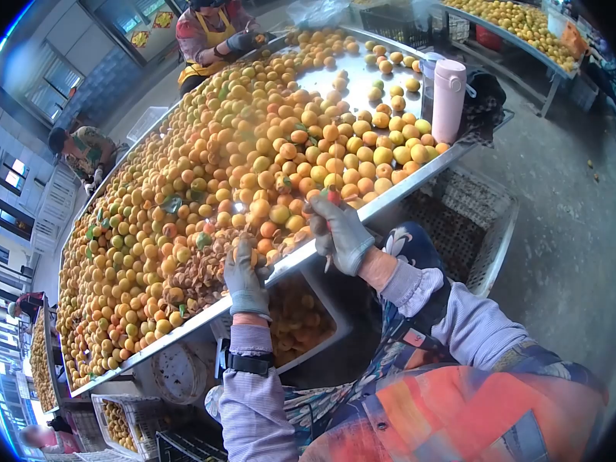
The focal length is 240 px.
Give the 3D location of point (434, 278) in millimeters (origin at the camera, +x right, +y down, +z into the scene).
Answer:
(174, 64, 287)

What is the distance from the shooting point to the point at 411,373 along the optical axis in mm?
307

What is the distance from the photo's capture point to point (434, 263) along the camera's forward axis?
0.383 meters

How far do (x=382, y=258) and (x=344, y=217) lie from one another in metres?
0.075

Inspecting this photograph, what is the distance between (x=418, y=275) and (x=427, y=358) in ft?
0.574

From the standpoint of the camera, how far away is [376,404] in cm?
24.6

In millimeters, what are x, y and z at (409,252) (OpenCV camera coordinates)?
(178, 36, 387)

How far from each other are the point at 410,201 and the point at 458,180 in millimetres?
236

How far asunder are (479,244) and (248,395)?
88.9 cm

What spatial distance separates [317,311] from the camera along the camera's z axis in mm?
691

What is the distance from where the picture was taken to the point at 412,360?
33.9cm

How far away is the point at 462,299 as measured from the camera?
25.9 cm

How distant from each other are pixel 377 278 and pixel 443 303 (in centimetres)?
10.2

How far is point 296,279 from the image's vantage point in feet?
2.468

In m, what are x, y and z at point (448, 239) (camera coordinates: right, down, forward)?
(0.534, 0.030, 0.787)

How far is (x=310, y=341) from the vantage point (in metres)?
0.643

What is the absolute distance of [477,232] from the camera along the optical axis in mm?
746

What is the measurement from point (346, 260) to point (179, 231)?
50.2 cm
